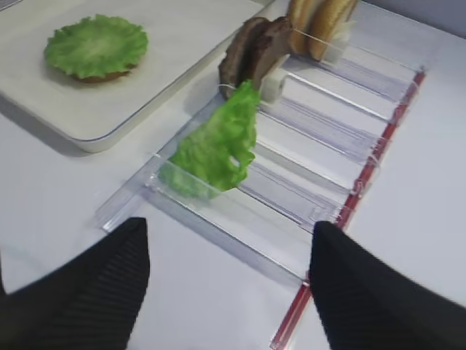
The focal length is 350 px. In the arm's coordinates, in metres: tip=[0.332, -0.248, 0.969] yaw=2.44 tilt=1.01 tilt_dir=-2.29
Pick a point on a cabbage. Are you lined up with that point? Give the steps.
Cabbage: at (219, 142)
Going straight down, the gripper lands at: (225, 336)
Error right in the image ≈ -0.007 m
Error up in the image ≈ 0.134 m
Image right, in the arm's axes = (cos(yaw), sin(yaw)) = (cos(2.44), sin(2.44)) = (-0.764, 0.645)
Image up, in the arm's axes = (-sin(yaw), cos(yaw)) = (-0.645, -0.764)
Move = error right × image right + error up × image up = -0.007 × (-0.764, 0.645) + 0.134 × (-0.645, -0.764) = (-0.081, -0.107) m
Goal = tip + move = (0.332, -0.248) + (-0.081, -0.107) = (0.251, -0.355) m
Length of the move = √((-0.081)² + (-0.107)²) = 0.134 m
Lined up (within 0.02 m)? 0.134 ≥ 0.02, so no
